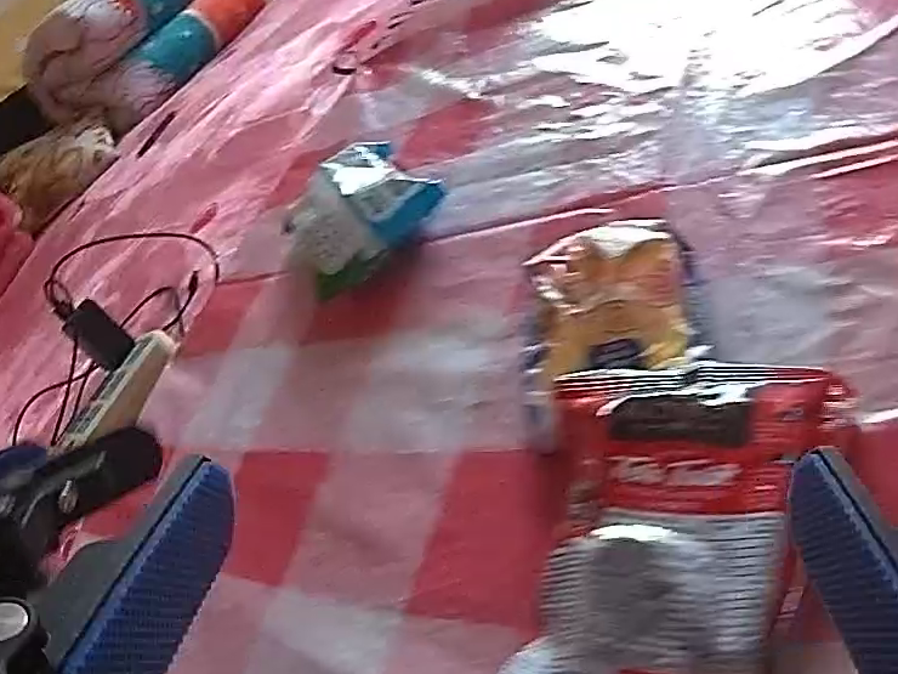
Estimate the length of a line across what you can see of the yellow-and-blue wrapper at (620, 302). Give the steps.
Real size ≈ 5.6 cm
Opposite edges: (528, 356), (686, 265)
Apparent size = √((686 - 528)² + (356 - 265)²) = 182 px
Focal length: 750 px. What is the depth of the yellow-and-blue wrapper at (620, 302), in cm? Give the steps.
Depth = focal length × real size / apparent size = 750 × 5.6 / 182 = 23.1 cm
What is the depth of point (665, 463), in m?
0.166
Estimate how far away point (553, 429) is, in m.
0.205
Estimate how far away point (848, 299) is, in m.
0.195
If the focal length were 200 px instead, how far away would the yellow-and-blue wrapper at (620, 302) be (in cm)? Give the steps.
Depth = focal length × real size / apparent size = 200 × 5.6 / 182 = 6.2 cm
